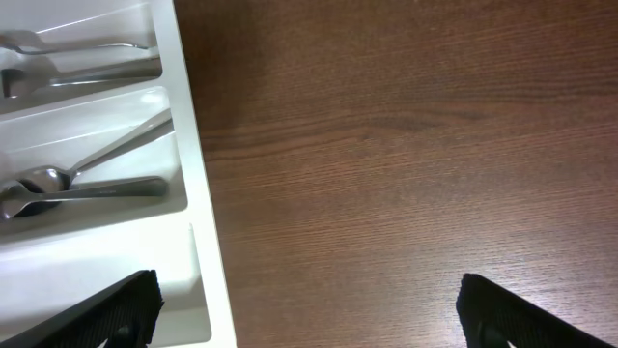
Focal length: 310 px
**What's the left-right separation from the fingertips to the spoon at (x=17, y=197)? (Unit: cm) Format: JSON Count right as positive.**
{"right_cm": -27.7}

**What's the depth to the spoon at (x=17, y=197)? (Unit: cm) Format: JSON**
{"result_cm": 29.7}

